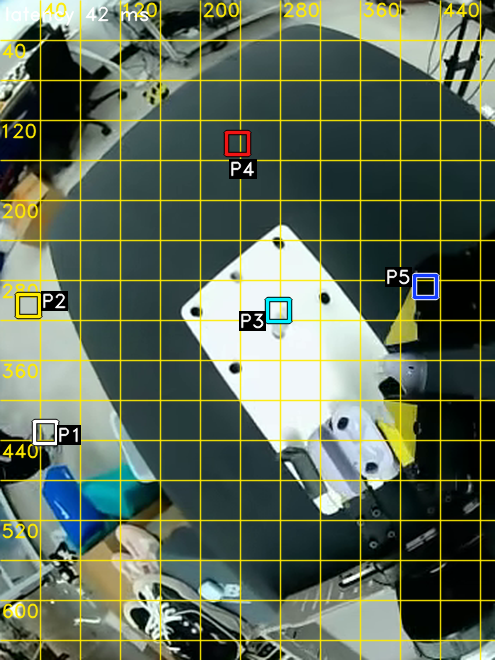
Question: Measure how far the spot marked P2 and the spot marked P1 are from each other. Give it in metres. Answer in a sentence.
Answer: The segment joining the spot marked P2 and the spot marked P1 has a length of 0.859 m.

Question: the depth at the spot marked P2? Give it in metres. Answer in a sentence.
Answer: The estimated depth of the spot marked P2 from the camera is 1.655 m.

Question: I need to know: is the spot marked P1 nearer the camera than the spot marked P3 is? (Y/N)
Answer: N

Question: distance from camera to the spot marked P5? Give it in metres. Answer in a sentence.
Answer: The spot marked P5 appears at a camera distance of 0.079 m.

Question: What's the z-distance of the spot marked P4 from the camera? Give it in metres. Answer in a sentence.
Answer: The spot marked P4 has a depth from the camera of 0.356 m.

